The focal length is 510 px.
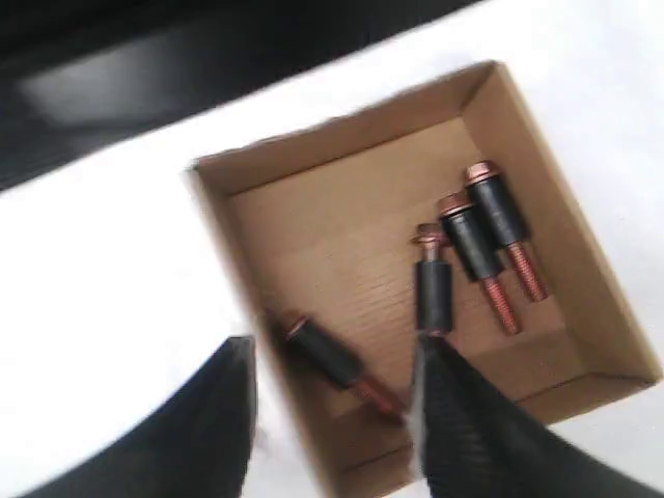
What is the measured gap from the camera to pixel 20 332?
0.820ft

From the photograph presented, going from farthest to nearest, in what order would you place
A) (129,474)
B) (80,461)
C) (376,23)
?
(376,23), (80,461), (129,474)

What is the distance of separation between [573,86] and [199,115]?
0.202 meters

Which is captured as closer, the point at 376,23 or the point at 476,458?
the point at 476,458

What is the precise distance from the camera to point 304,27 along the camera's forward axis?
283 mm

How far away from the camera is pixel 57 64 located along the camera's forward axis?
0.275 m

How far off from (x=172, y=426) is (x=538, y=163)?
0.201m

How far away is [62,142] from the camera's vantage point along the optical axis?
0.871 ft

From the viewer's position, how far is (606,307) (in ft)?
0.734

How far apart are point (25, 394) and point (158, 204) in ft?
0.357

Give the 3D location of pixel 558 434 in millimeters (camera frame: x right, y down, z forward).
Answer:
(109, 100, 250)

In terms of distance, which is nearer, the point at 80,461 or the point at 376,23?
the point at 80,461

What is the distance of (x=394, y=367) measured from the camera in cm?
25.1

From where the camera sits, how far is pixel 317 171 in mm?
268

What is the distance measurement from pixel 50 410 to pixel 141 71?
0.576 feet

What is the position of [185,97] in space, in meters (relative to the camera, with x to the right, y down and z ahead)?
(-0.078, -0.069, 0.273)

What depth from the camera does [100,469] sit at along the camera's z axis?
6.7cm

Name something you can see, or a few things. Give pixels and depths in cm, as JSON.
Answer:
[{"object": "open brown cardboard box", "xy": [353, 140], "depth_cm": 25.9}]
